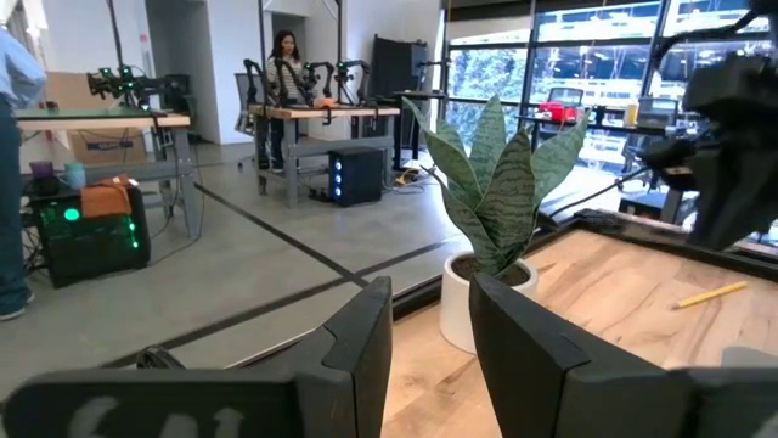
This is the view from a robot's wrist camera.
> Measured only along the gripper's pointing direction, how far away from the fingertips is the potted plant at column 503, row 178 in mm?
209 mm.
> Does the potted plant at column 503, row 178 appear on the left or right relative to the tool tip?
Right.
